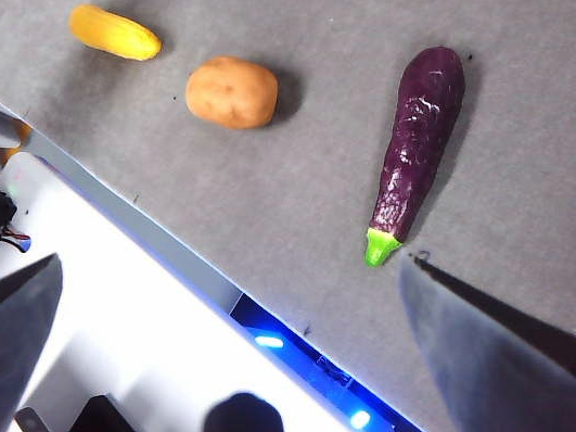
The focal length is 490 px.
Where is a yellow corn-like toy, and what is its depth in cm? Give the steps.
Location: (100, 28)
Edges: (107, 52), (121, 16)
Span in pixels = √((121 - 107)² + (52 - 16)²) = 39 px
True span ≈ 4.1 cm
Depth = focal length · true span / span in pixels = 490 · 4.1 / 39 = 51.5 cm
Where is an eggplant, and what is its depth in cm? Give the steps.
Location: (432, 83)
Edges: (397, 246), (440, 47)
Span in pixels = √((440 - 397)² + (246 - 47)²) = 204 px
True span ≈ 15.0 cm
Depth = focal length · true span / span in pixels = 490 · 15.0 / 204 = 36.0 cm
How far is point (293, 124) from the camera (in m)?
0.438
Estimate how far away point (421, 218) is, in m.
0.370
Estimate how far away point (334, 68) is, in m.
0.432
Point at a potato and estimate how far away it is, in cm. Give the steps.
Location: (230, 91)
Edges: (189, 77), (275, 107)
Span in pixels = √((275 - 189)² + (107 - 77)²) = 91 px
True span ≈ 8.4 cm
Depth = focal length · true span / span in pixels = 490 · 8.4 / 91 = 45.2 cm
